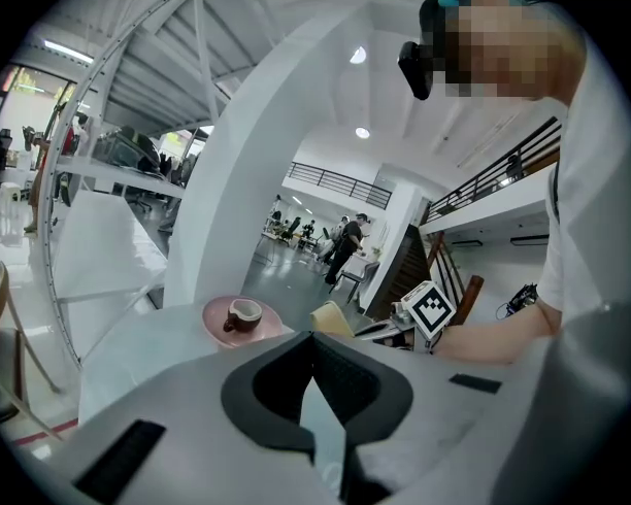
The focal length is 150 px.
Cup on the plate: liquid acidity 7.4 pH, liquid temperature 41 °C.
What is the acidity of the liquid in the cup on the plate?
The acidity of the liquid in the cup is 7.4 pH.
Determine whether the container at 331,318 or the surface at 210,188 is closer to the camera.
The container at 331,318, it seems.
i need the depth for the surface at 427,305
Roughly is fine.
It's roughly 201 mm from the lens.
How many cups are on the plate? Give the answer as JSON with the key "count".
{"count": 1}
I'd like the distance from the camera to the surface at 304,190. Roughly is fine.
Depth: 6197 mm.
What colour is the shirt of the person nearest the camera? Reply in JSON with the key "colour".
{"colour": "white"}
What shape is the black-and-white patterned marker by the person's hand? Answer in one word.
Square
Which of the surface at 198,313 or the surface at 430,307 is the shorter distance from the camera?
The closer one is the surface at 430,307.
